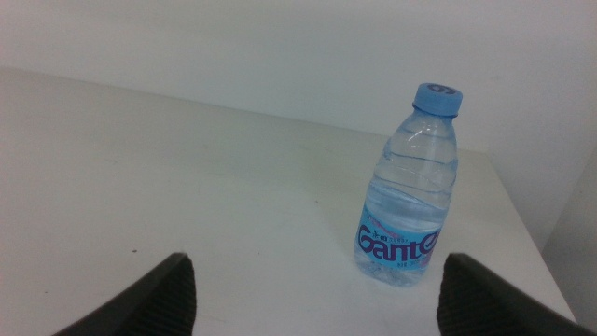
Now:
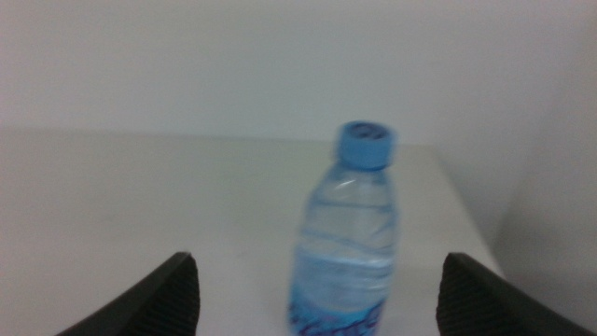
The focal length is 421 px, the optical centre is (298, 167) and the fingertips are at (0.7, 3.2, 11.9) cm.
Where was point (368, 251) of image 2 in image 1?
[431, 184]
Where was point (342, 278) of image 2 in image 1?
[407, 205]
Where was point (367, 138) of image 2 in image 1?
[440, 92]
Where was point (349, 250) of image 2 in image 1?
[416, 181]
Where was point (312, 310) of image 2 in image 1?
[378, 227]
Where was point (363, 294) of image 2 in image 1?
[422, 221]
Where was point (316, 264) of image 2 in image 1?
[388, 189]
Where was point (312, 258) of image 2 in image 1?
[384, 183]
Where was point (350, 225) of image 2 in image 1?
[419, 160]
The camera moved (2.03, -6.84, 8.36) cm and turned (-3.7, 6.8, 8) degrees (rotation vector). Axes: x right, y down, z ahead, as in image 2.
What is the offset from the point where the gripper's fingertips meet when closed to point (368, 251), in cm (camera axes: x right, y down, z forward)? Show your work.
Same point in image 1: (431, 184)
Lens distortion: small
With the camera's turn undone = (431, 184) rotated by (3.7, -6.8, -8) degrees = (377, 142)
Disparity in y = 142 - 251 = -109 px
Pixels from centre = 142 - 167 = -25 px
Depth = (focal length * move down - pixels from centre * move ahead) / disparity = (421 * (-6.84) - (-25) * 8.36) / (-109) = (-2879.64 - (-209)) / (-109) = -2670.64 / (-109) = 24.5 cm
Right of the camera = (x - centre x) * depth / focal length = (368 - 298) * 24.5 / 421 = 4.1 cm
Down from the camera = (y - centre y) * depth / focal length = (251 - 167) * 24.5 / 421 = 4.9 cm
From the fingertips = (right, down, depth) - fingertips = (4.1, 4.9, 24.5) - (0.7, 3.2, 11.9) = (3.4, 1.7, 12.6) cm
Would closing now pinch that exact spot? no
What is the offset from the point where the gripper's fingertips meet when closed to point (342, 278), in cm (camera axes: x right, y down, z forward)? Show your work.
Same point in image 1: (407, 205)
Lens distortion: small
With the camera's turn undone = (407, 205) rotated by (3.7, -6.8, -8) degrees = (357, 166)
Disparity in y = 166 - 278 = -112 px
Pixels from centre = 166 - 167 = -1 px
Depth = (focal length * move down - pixels from centre * move ahead) / disparity = (421 * (-6.84) - (-1) * 8.36) / (-112) = (-2879.64 - (-8.36)) / (-112) = -2871.28 / (-112) = 25.6 cm
Right of the camera = (x - centre x) * depth / focal length = (342 - 298) * 25.6 / 421 = 2.7 cm
Down from the camera = (y - centre y) * depth / focal length = (278 - 167) * 25.6 / 421 = 6.7 cm
From the fingertips = (right, down, depth) - fingertips = (2.7, 6.7, 25.6) - (0.7, 3.2, 11.9) = (2.0, 3.5, 13.7) cm
Would closing now pinch that exact spot? no
